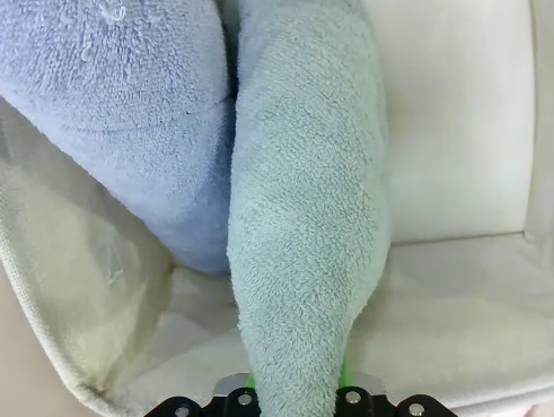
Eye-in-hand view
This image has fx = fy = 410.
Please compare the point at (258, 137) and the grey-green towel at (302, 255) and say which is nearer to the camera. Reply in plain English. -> Between the point at (258, 137) and the grey-green towel at (302, 255), the one that comes first in depth is the grey-green towel at (302, 255).
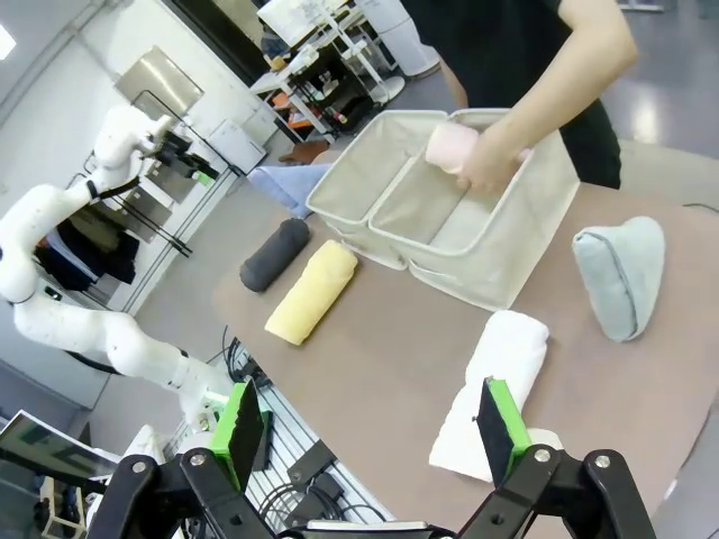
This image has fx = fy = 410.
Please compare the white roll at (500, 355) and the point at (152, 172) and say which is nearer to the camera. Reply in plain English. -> Between the white roll at (500, 355) and the point at (152, 172), the one that comes first in depth is the white roll at (500, 355).
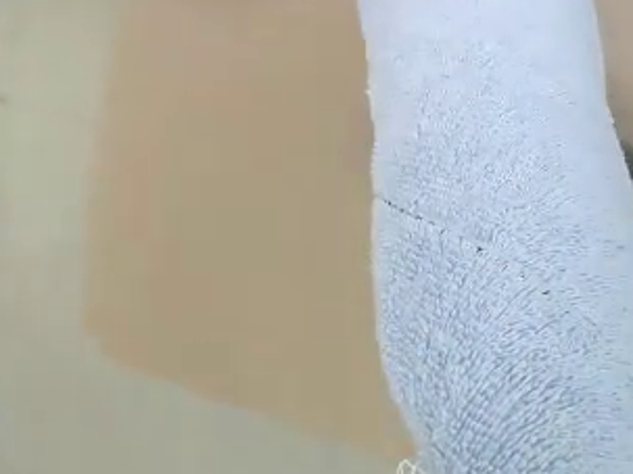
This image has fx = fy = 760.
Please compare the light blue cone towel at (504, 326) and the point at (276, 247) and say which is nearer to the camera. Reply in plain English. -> Between the light blue cone towel at (504, 326) and the point at (276, 247), the one that comes first in depth is the light blue cone towel at (504, 326).
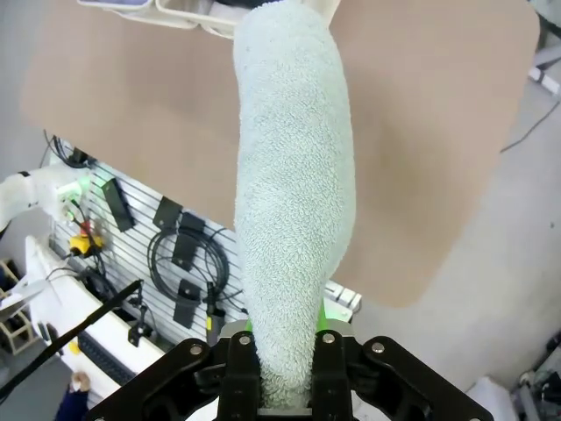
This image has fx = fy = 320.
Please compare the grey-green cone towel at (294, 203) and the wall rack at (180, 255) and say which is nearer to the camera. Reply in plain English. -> Between the grey-green cone towel at (294, 203) and the wall rack at (180, 255), the one that comes first in depth is the grey-green cone towel.
